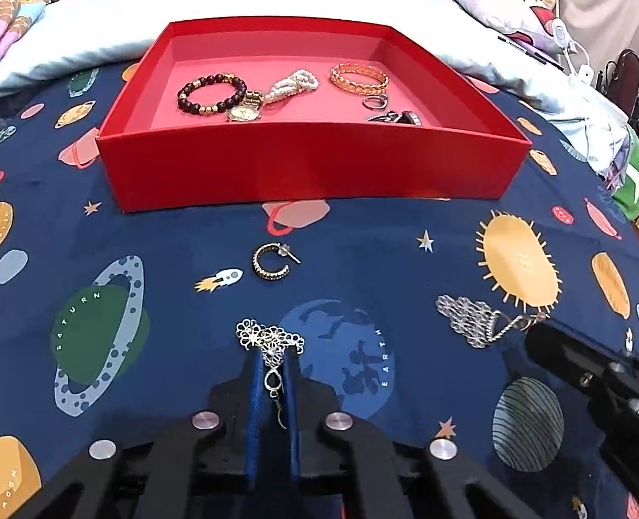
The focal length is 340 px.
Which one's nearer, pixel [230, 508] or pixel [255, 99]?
Pixel [230, 508].

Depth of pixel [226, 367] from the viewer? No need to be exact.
12 cm.

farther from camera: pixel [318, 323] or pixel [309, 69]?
Pixel [309, 69].

